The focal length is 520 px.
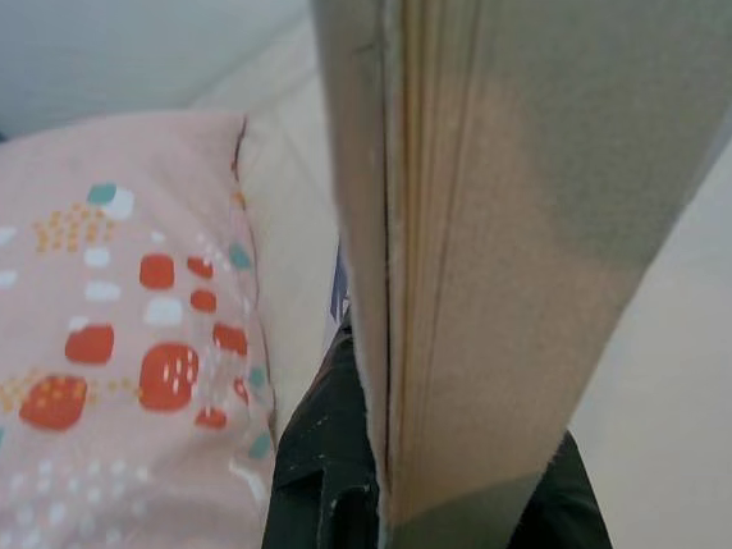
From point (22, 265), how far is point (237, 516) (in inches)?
8.68

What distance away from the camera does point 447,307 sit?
0.053 metres

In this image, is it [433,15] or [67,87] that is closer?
[433,15]

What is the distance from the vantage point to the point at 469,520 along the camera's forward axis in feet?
0.201

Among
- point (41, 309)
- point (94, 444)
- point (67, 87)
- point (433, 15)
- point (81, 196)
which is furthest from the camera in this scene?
point (67, 87)

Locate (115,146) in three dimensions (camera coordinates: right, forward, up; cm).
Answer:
(-23.2, 47.7, 11.9)

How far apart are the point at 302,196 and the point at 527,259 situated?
1.496 feet

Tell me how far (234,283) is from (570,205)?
1.233 ft

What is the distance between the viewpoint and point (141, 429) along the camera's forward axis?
0.884ft

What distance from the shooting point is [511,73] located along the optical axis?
44 mm

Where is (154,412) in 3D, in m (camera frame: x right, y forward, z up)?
(-0.114, 0.280, -0.074)

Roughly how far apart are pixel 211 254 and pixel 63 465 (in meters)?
0.198

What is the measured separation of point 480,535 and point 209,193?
0.453 metres

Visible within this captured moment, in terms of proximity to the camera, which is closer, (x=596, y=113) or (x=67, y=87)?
(x=596, y=113)

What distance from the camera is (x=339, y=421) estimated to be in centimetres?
6.6

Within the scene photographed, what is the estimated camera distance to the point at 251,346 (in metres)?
0.365

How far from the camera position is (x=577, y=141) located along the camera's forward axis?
1.82 inches

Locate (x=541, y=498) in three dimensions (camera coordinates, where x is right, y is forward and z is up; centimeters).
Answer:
(2.2, 6.5, -2.7)

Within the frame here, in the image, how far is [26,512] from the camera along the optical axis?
22.6 centimetres

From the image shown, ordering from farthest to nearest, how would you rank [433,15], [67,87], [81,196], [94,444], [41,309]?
[67,87]
[81,196]
[41,309]
[94,444]
[433,15]

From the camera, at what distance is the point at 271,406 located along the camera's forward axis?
0.345 metres

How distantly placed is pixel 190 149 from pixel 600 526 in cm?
51.5

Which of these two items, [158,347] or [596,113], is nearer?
[596,113]
